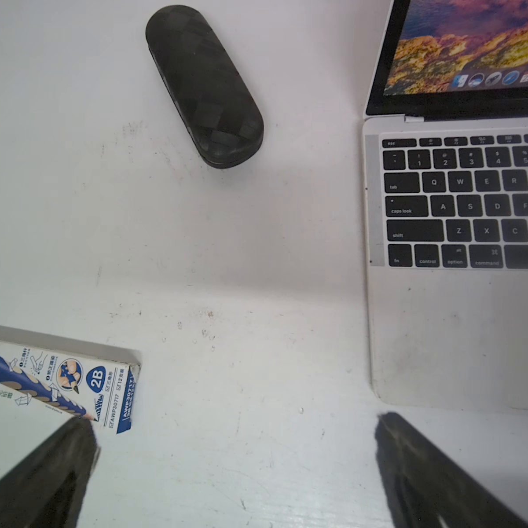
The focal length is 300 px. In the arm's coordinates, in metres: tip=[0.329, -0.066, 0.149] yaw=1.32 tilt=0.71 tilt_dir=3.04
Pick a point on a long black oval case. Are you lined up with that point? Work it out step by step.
Long black oval case: at (203, 85)
Where the gripper would land, going straight down: (259, 373)
Error right in the picture ≈ -0.039 m
Error up in the picture ≈ 0.218 m
Picture right, in the arm's axes = (cos(yaw), sin(yaw)) = (cos(1.32), sin(1.32)) = (0.248, 0.969)
Picture up, in the arm's axes = (-sin(yaw), cos(yaw)) = (-0.969, 0.248)
Move = error right * picture right + error up * picture up = -0.039 * (0.248, 0.969) + 0.218 * (-0.969, 0.248) = (-0.221, 0.016) m
Goal = tip + move = (0.329, -0.066) + (-0.221, 0.016) = (0.108, -0.050) m
Length of the move = sqrt((-0.221)^2 + 0.016^2) = 0.222 m
Lined up (within 0.02 m)? 0.222 >= 0.02, so no
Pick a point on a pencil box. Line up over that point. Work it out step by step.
Pencil box: at (34, 379)
Where the gripper would land, going straight down: (259, 373)
Error right in the picture ≈ -0.181 m
Error up in the picture ≈ -0.005 m
Picture right, in the arm's axes = (cos(yaw), sin(yaw)) = (cos(1.32), sin(1.32)) = (0.248, 0.969)
Picture up, in the arm's axes = (-sin(yaw), cos(yaw)) = (-0.969, 0.248)
Move = error right * picture right + error up * picture up = -0.181 * (0.248, 0.969) + (-0.005) * (-0.969, 0.248) = (-0.040, -0.177) m
Goal = tip + move = (0.329, -0.066) + (-0.040, -0.177) = (0.289, -0.243) m
Length of the move = sqrt((-0.040)^2 + (-0.177)^2) = 0.181 m
Lined up to begin with (within 0.02 m)? 0.181 >= 0.02, so no
